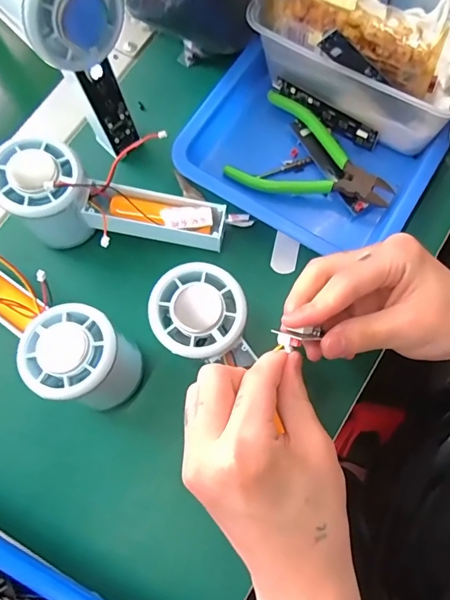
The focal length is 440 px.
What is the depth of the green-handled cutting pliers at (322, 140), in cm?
33.2
